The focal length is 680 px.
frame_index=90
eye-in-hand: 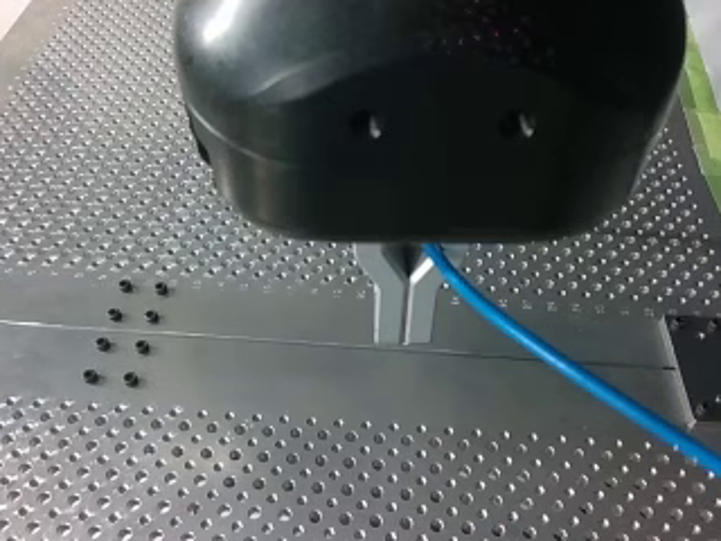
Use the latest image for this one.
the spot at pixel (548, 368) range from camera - 0.531 meters
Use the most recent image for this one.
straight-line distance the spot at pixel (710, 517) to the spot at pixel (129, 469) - 0.392 meters
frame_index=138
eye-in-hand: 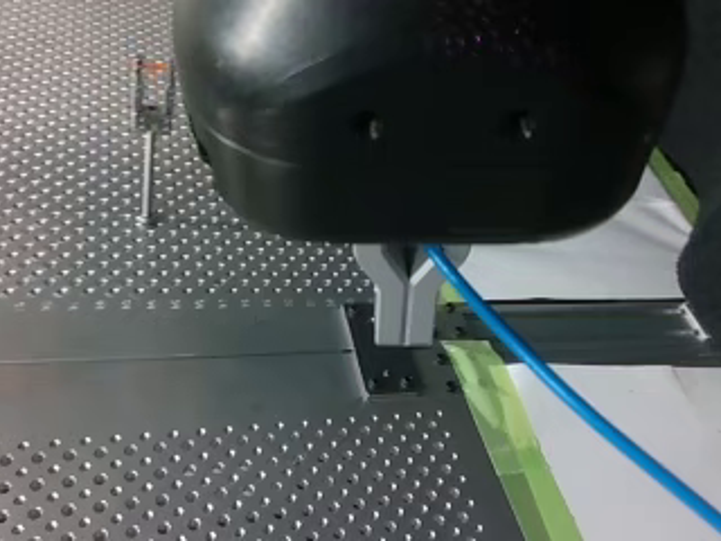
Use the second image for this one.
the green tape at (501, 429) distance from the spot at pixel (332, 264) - 0.221 meters
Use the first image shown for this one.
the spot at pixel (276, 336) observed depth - 0.543 meters
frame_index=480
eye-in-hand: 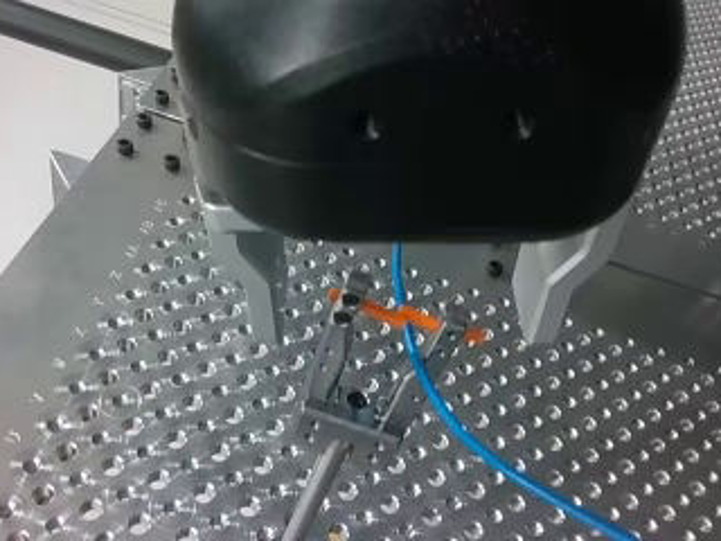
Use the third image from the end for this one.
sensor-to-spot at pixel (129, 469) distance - 0.464 meters
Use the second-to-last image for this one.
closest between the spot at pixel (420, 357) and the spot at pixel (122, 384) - the spot at pixel (122, 384)
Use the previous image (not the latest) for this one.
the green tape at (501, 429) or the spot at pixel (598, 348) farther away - the spot at pixel (598, 348)
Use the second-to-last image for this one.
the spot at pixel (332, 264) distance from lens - 0.668 meters
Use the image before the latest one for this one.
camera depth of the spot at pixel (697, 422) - 0.659 meters
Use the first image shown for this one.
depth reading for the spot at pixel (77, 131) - 0.714 meters
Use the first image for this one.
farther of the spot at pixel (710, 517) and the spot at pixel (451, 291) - the spot at pixel (451, 291)
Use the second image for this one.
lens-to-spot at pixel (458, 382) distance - 0.609 meters
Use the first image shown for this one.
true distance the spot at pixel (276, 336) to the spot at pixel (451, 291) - 0.154 meters
